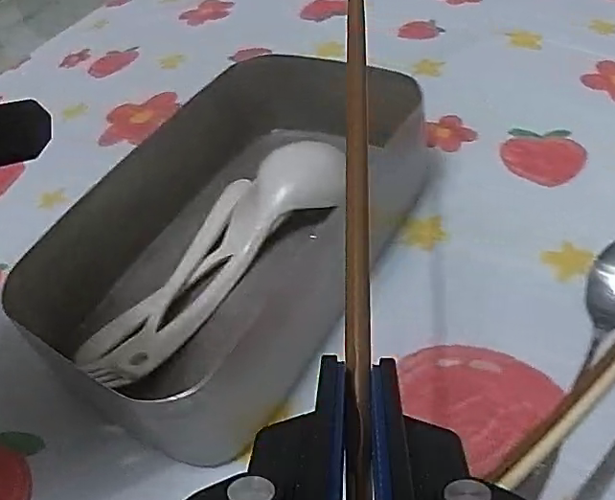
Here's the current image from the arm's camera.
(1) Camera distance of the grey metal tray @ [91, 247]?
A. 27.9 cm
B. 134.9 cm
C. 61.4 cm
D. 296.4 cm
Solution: A
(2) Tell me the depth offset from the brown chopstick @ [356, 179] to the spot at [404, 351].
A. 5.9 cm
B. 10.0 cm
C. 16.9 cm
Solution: B
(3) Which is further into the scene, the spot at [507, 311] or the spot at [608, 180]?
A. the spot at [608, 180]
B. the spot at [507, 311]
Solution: A
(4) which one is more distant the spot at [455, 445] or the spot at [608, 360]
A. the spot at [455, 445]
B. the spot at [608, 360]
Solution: B
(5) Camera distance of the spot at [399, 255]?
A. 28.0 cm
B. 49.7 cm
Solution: A
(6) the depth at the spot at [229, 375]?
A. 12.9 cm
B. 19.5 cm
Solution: B
